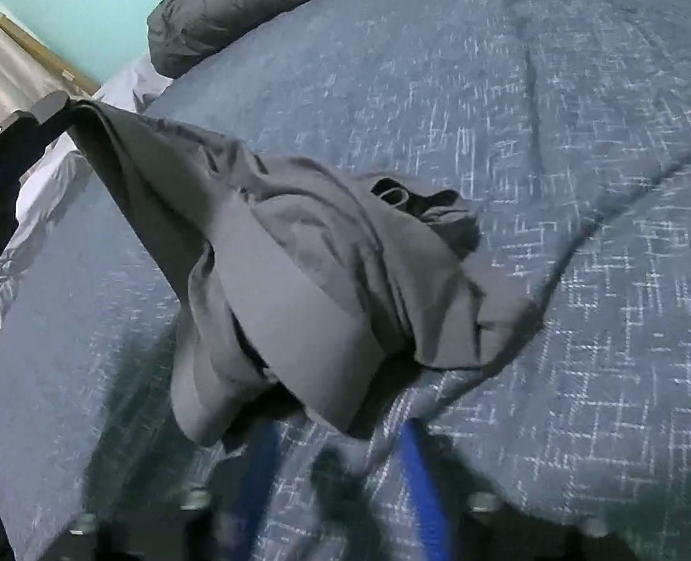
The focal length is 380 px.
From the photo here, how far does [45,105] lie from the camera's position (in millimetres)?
122

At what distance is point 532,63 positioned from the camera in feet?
0.739

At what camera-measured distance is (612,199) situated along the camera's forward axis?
0.471ft

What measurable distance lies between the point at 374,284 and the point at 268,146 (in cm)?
24.4

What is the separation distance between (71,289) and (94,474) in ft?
1.081

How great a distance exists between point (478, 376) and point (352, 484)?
0.063 metres

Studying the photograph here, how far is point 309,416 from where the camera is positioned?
0.156 m

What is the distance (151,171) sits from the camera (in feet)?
0.513

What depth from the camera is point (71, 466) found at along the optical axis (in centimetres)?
23.5

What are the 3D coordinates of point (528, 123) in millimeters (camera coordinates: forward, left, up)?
(193, -107, 95)

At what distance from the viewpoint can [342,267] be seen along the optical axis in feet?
0.424

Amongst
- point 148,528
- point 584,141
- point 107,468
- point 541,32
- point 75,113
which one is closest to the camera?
point 148,528

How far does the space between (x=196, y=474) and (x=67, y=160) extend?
1015 millimetres

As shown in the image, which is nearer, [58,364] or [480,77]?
[480,77]

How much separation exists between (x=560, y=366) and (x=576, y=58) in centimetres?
23.5

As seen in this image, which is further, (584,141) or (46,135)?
(584,141)

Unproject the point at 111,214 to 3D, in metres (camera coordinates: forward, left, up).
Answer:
(0.506, 0.358, 0.113)

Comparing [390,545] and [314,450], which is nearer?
[390,545]

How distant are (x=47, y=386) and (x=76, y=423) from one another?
0.139 meters

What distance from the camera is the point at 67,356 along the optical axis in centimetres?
33.4

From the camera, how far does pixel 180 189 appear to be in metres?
0.163

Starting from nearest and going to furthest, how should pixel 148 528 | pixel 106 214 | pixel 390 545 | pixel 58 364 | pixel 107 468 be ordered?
pixel 148 528, pixel 390 545, pixel 107 468, pixel 58 364, pixel 106 214

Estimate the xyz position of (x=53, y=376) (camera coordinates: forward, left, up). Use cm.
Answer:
(33.5, 33.7, -9.9)
